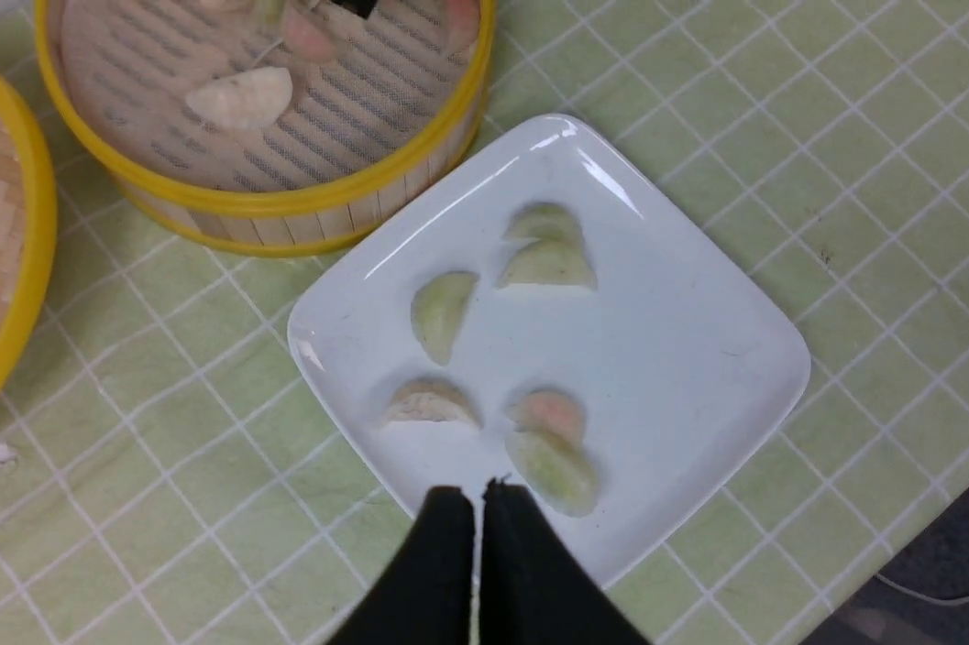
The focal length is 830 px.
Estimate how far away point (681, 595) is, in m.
0.45
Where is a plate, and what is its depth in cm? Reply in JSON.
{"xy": [672, 349], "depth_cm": 48.4}
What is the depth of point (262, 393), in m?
0.47
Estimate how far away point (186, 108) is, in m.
0.48
